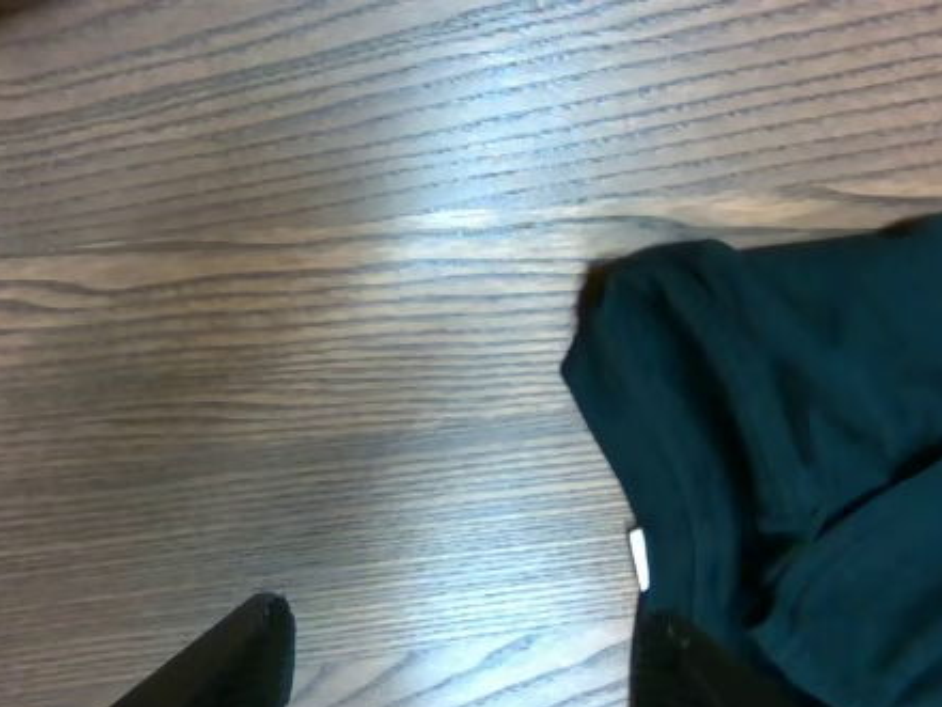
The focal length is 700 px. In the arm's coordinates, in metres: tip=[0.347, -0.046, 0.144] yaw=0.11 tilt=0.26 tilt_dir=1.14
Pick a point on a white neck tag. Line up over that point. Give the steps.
White neck tag: at (641, 558)
Spot straight below the gripper: (407, 382)
Gap right in the image ≈ 0.090 m
Gap up in the image ≈ -0.073 m
Image right, in the arm's axes = (cos(yaw), sin(yaw)) = (cos(0.11), sin(0.11)) = (0.994, 0.110)
Image up, in the arm's axes = (-sin(yaw), cos(yaw)) = (-0.110, 0.994)
Move = gap right · image right + gap up · image up = 0.090 · (0.994, 0.110) + (-0.073) · (-0.110, 0.994) = (0.097, -0.063) m
New position = tip + move = (0.347, -0.046) + (0.097, -0.063) = (0.444, -0.109) m
Distance to move = √(0.097² + (-0.063)²) = 0.116 m
Already lined up (within 0.02 m)? 0.116 ≥ 0.02, so no
